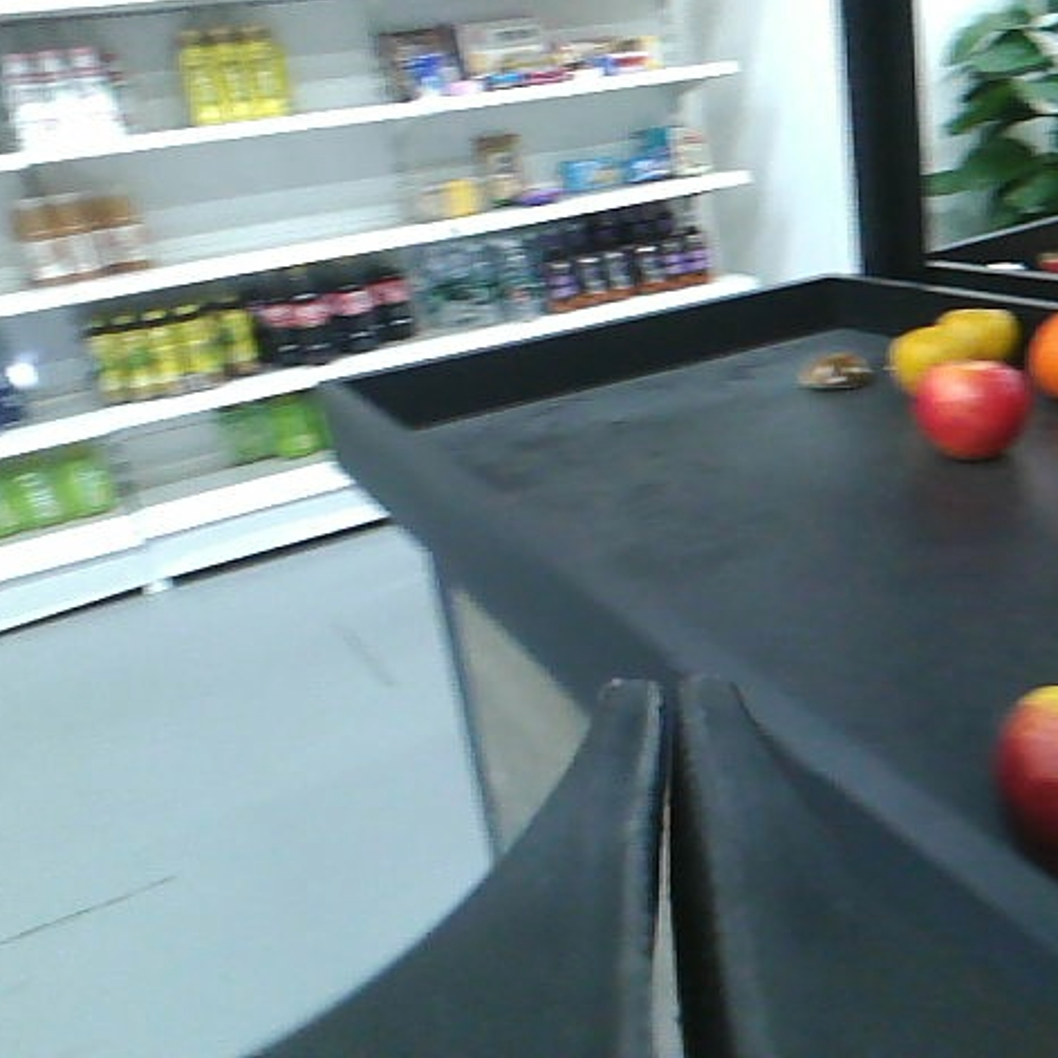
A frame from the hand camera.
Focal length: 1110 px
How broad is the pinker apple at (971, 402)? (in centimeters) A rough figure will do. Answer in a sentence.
A gripper closing on the pinker apple at (971, 402) needs an opening of about 10 centimeters.
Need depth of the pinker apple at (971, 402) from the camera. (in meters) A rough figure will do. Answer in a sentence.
The camera is separated from the pinker apple at (971, 402) by 0.96 meters.
